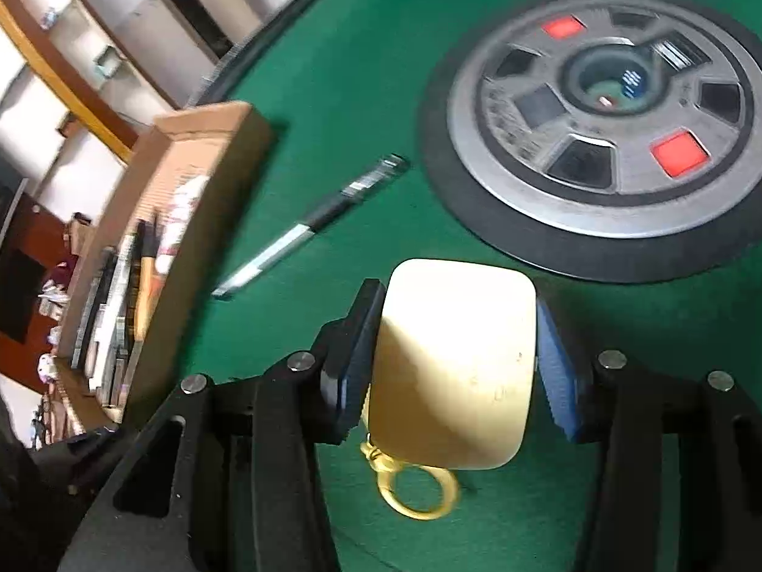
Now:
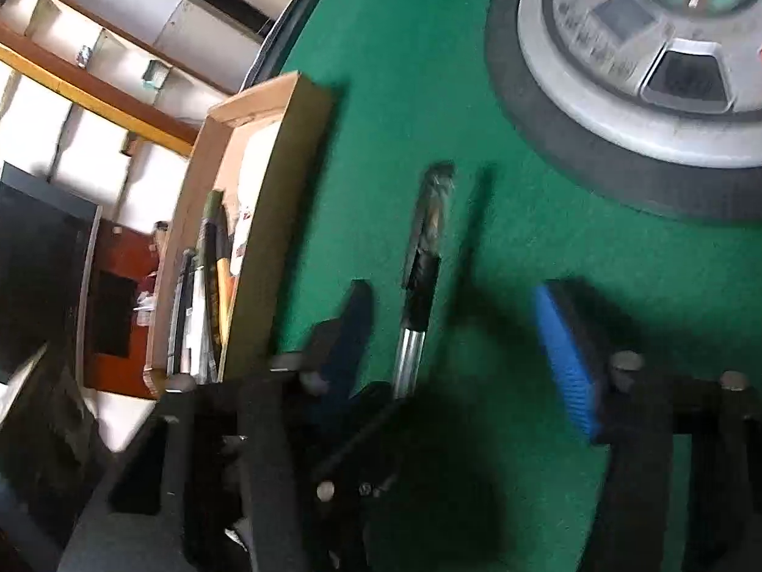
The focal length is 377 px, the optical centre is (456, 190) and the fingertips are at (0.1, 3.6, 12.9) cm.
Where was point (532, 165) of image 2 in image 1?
[440, 217]
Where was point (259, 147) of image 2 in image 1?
[196, 165]
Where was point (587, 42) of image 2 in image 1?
[505, 123]
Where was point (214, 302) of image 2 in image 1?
[134, 296]
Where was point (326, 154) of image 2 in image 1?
[260, 182]
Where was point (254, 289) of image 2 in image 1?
[179, 290]
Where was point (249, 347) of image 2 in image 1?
[165, 345]
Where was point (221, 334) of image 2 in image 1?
[137, 328]
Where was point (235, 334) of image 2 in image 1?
[154, 330]
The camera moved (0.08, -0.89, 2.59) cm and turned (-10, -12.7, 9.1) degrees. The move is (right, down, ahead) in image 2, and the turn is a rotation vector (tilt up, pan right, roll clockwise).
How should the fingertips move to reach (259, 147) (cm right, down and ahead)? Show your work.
Same point in image 1: (196, 165)
Lens distortion: too large to triangulate
Depth by eye: about 28.6 cm
Right of the camera: about -16.5 cm
Down from the camera: about -3.6 cm
Offset = (right, down, depth) - fingertips = (-16.5, -3.6, 28.6) - (0.1, 3.6, 12.9) = (-16.6, -7.2, 15.7) cm
Between the fingers? no
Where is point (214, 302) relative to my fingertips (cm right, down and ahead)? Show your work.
Same point in image 1: (134, 296)
Lens distortion: too large to triangulate
Depth by eye: about 22.1 cm
Right of the camera: about -17.3 cm
Down from the camera: about 8.1 cm
Offset = (right, down, depth) - fingertips = (-17.3, 8.1, 22.1) - (0.1, 3.6, 12.9) = (-17.4, 4.5, 9.2) cm
Between the fingers? no
